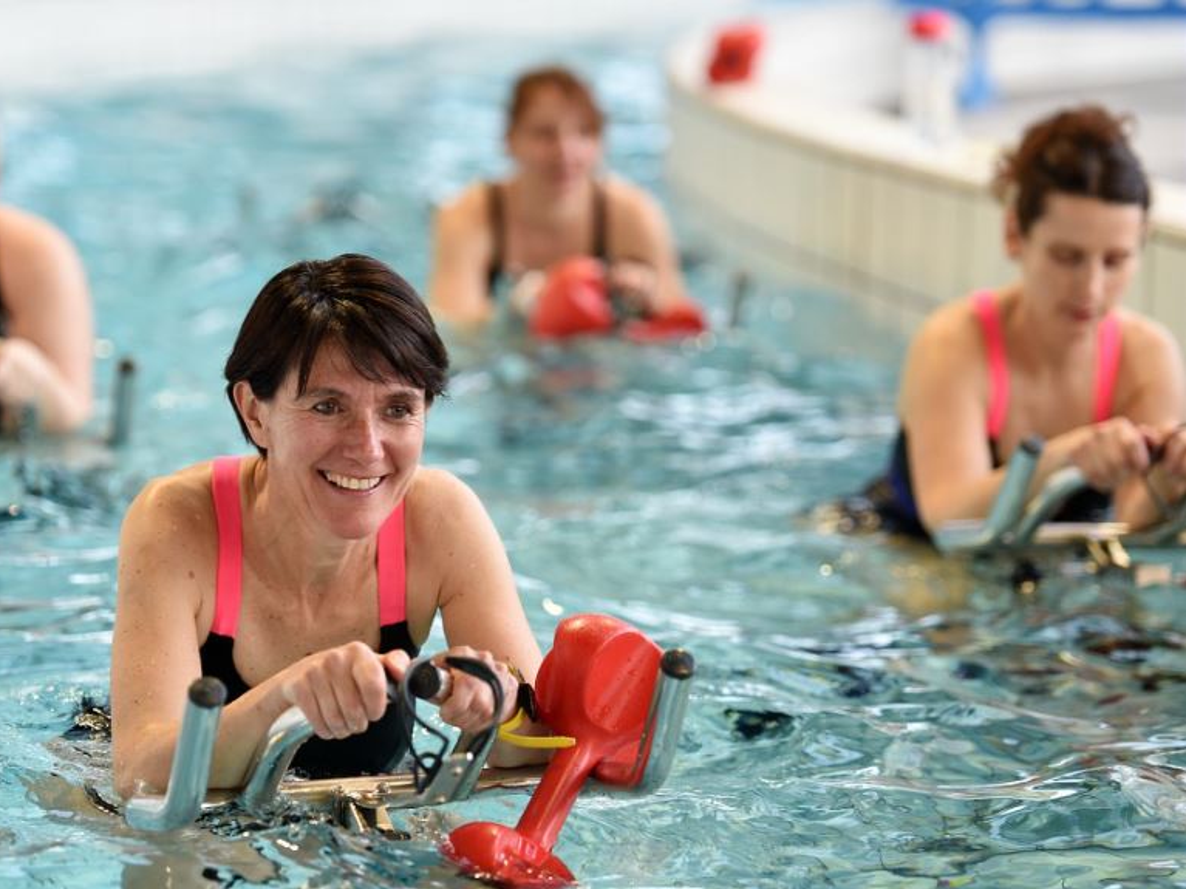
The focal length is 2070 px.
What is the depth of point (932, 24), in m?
7.27
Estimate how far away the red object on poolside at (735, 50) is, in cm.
884.4
